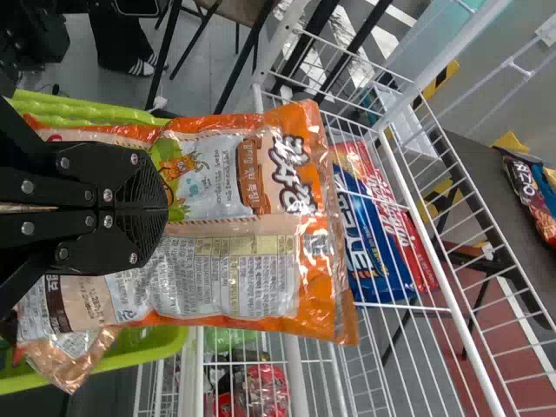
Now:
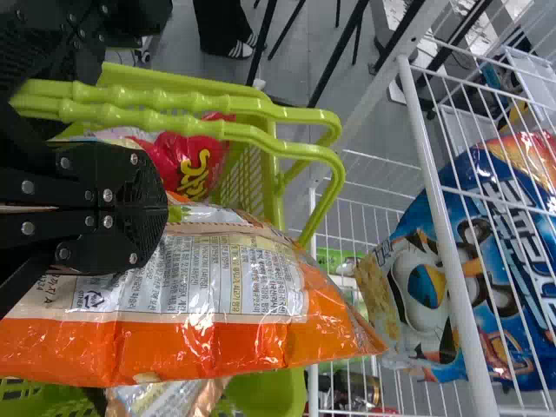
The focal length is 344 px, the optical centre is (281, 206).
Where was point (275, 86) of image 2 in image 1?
[177, 105]
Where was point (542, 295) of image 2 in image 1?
[352, 249]
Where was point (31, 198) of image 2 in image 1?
on the gripper
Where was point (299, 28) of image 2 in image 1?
[200, 51]
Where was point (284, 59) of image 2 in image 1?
[186, 80]
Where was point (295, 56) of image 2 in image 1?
[197, 77]
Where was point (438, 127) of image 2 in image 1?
hidden
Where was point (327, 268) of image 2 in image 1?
hidden
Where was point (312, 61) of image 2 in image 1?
[213, 83]
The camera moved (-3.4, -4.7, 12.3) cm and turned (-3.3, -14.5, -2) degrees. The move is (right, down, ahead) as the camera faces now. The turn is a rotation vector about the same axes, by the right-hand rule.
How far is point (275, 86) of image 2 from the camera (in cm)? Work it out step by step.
Same point in image 1: (177, 105)
Lens distortion: small
With the camera's turn undone = (177, 105) rotated by (3.3, 14.5, 2) degrees = (270, 86)
Shift in x = 270 - 275 = -5 px, too small to triangulate
Depth by eye ≈ 179.3 cm
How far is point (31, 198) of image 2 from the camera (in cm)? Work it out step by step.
Same point in image 1: it moves with the camera, so can't triangulate
Depth by eye ≈ 9.7 cm
